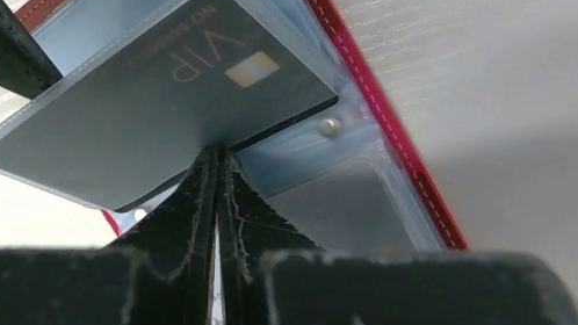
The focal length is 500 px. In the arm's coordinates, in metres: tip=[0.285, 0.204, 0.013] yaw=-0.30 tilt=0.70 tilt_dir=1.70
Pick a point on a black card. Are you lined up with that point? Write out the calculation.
Black card: pixel (208, 84)
Spot straight below the gripper: (223, 152)
Offset right in the image ≈ 0.005 m, ignoring height (the point only appears left of the landing spot because of the viewpoint)
Offset up in the image ≈ 0.027 m
Image right, in the arm's axes = (cos(yaw), sin(yaw)) = (cos(-0.30), sin(-0.30)) = (0.955, -0.296)
Image up, in the arm's axes = (-sin(yaw), cos(yaw)) = (0.296, 0.955)
Move = offset right × image right + offset up × image up = 0.005 × (0.955, -0.296) + 0.027 × (0.296, 0.955) = (0.013, 0.024) m
New position = tip + move = (0.285, 0.204) + (0.013, 0.024) = (0.298, 0.228) m
Length of the move = √(0.013² + 0.024²) = 0.027 m
Lined up (within 0.02 m)? 0.027 ≥ 0.02, so no
